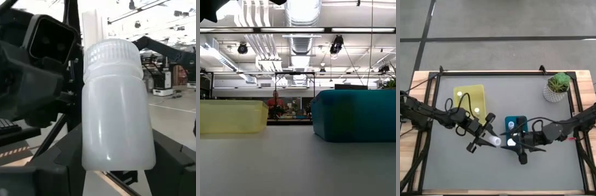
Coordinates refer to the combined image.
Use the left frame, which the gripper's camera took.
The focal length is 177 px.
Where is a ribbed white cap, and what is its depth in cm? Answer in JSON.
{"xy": [112, 54], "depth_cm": 8.9}
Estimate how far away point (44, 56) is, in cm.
18.6
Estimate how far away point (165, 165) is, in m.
0.071
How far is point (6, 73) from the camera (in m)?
0.130
